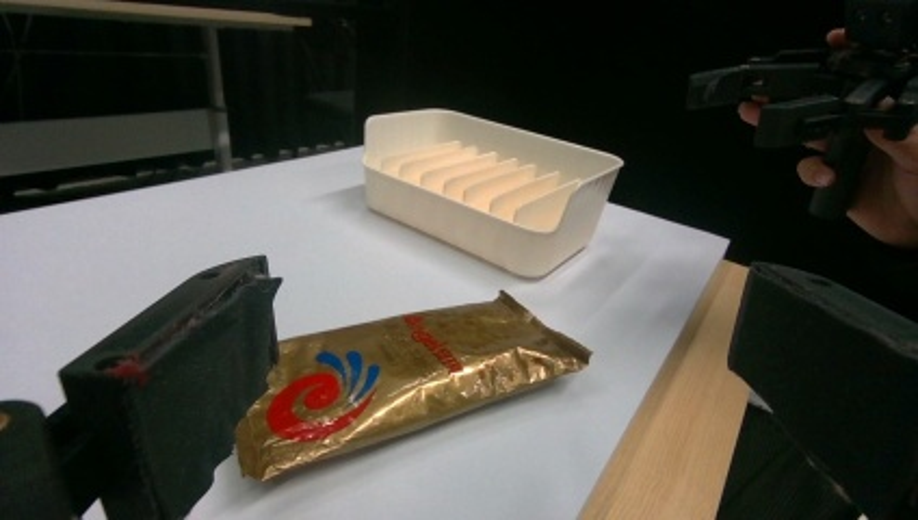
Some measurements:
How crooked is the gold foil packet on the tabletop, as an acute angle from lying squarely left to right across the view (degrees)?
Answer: 31
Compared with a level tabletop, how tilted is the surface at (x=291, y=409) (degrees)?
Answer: 1
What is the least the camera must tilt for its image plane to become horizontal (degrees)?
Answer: 63
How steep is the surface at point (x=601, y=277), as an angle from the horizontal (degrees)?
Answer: 0
